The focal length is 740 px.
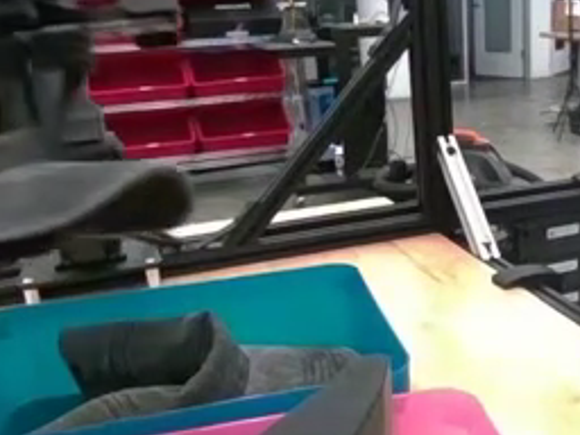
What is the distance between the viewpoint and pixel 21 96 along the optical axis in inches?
19.04

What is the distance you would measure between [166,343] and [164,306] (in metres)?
0.055

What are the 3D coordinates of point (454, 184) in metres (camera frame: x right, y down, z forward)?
(0.177, -0.036, 0.776)

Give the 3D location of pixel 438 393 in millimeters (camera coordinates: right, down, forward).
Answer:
(71, 85, 344)

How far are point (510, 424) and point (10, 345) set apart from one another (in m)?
0.326

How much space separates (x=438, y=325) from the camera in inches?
23.17

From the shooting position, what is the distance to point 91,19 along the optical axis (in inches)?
19.07

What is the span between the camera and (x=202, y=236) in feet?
2.718

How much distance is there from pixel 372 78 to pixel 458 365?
367 millimetres

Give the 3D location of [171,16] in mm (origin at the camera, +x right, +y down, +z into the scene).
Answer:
(-74, -130, 512)

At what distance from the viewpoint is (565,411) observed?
0.440m

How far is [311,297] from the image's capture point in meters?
0.545

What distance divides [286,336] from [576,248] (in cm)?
47.5

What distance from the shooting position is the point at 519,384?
0.482 m

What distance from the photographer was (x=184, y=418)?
14.40 inches

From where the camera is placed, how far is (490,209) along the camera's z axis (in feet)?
2.701

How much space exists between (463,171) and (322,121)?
0.518 feet

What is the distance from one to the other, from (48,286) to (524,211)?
0.515m
